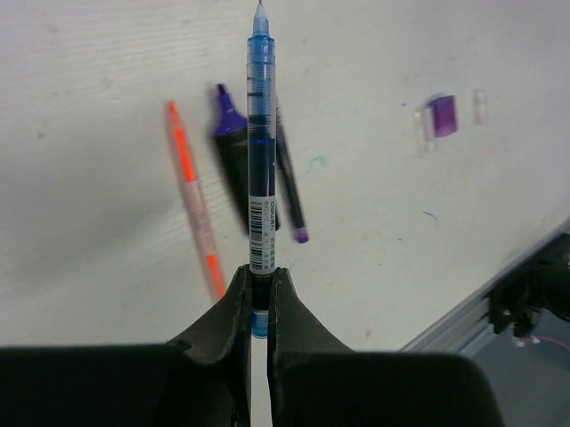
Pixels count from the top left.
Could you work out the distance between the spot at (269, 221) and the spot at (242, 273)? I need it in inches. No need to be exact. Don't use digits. One inch.
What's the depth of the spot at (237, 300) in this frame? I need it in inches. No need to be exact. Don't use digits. Four inches.
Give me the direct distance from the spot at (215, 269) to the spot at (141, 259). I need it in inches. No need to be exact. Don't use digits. Two inches.
